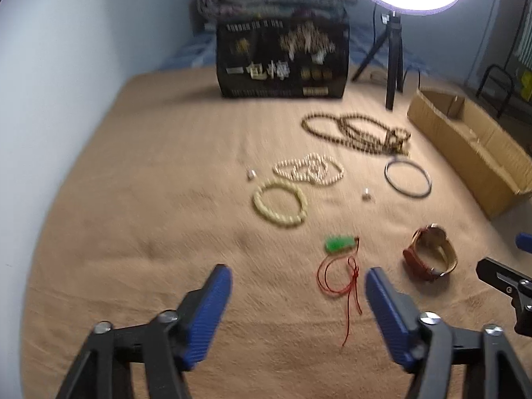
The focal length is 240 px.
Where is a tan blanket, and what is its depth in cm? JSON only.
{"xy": [152, 205], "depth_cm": 25.3}
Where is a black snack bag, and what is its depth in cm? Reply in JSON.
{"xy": [293, 58], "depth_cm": 37.0}
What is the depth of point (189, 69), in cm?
50.1
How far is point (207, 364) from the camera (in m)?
0.164
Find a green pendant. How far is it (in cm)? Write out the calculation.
Location: (334, 244)
Edges: (325, 245), (356, 243)
Span in pixels = sqrt((356 - 325)**2 + (245 - 243)**2) = 31 px
Real span ~ 3.2 cm
Depth = focal length * real span / span in pixels = 240 * 3.2 / 31 = 24.8 cm
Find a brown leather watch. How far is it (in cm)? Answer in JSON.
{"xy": [432, 237], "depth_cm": 23.4}
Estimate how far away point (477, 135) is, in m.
0.387
